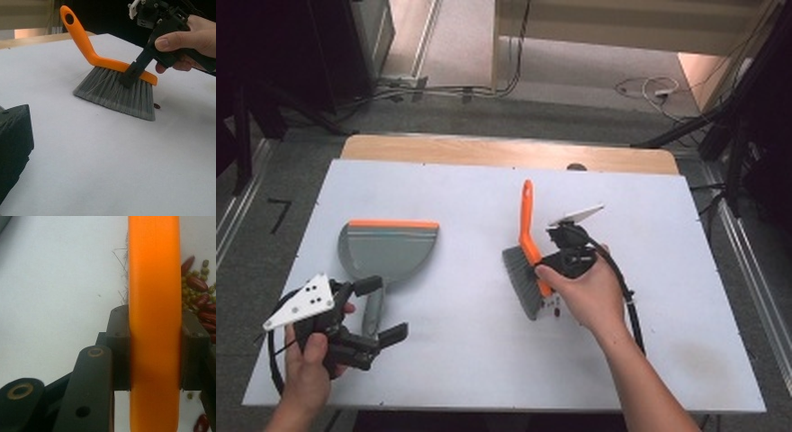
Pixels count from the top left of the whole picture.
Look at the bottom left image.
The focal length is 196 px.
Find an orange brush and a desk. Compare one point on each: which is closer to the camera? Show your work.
Orange brush: at (154, 283), depth ≈ 7.6 cm
Desk: at (33, 306), depth ≈ 19.2 cm
Comparison: 7.6 < 19.2
Closer to the camera: orange brush
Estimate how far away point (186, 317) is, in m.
0.093
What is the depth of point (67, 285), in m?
0.175
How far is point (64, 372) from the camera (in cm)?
17.6
